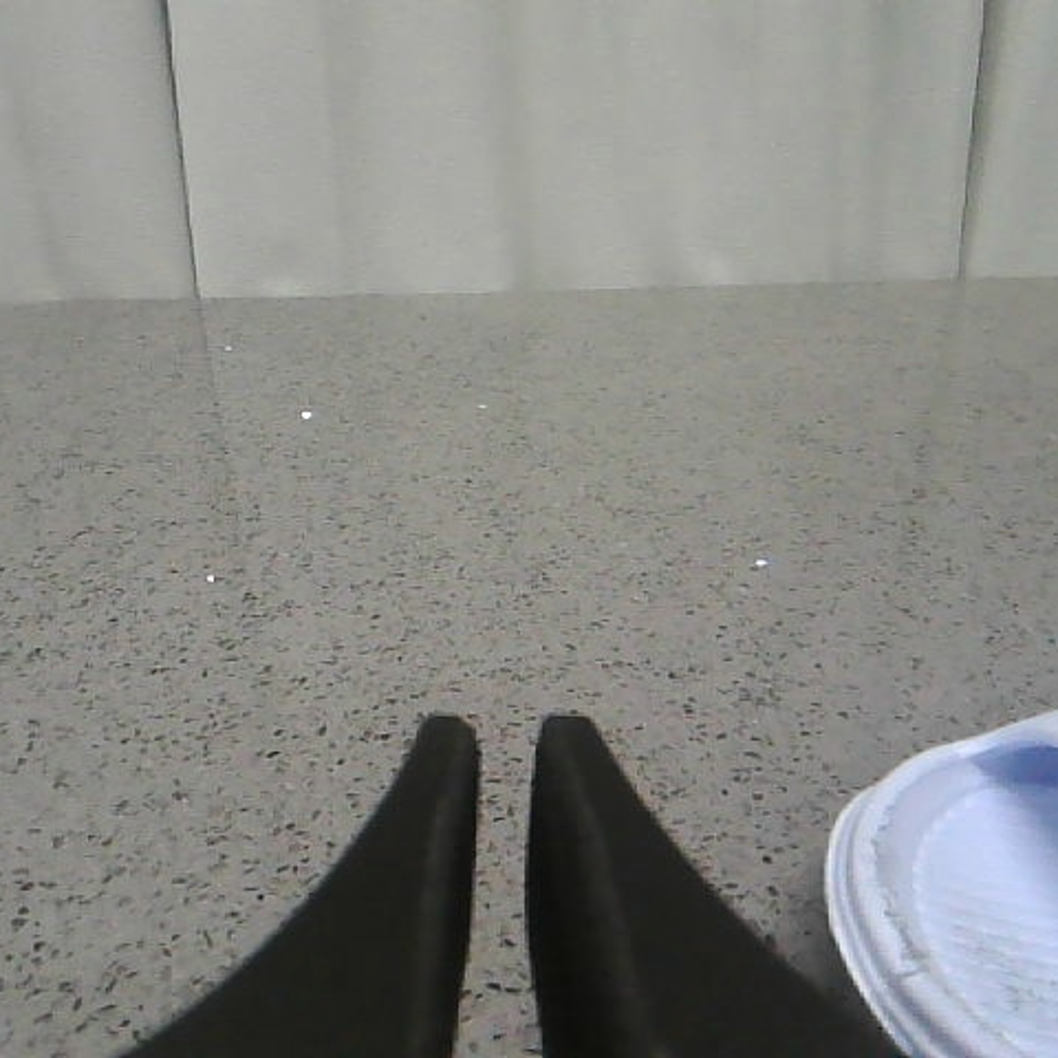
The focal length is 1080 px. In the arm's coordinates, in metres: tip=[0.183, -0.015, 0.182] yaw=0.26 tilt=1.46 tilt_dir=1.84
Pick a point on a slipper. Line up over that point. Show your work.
Slipper: pixel (1039, 884)
Going straight down, the gripper lands: below the image
Offset right in the image ≈ 0.091 m
Offset up in the image ≈ 0.048 m
Image right, in the arm's axes = (cos(yaw), sin(yaw)) = (cos(0.26), sin(0.26)) = (0.966, 0.257)
Image up, in the arm's axes = (-sin(yaw), cos(yaw)) = (-0.257, 0.966)
Move = offset right × image right + offset up × image up = 0.091 × (0.966, 0.257) + 0.048 × (-0.257, 0.966) = (0.076, 0.070) m
Target = tip + move = (0.183, -0.015) + (0.076, 0.070) = (0.259, 0.055) m
Distance to move = √(0.076² + 0.070²) = 0.103 m
Lined up before moving (within 0.02 m)? 0.103 ≥ 0.02, so no
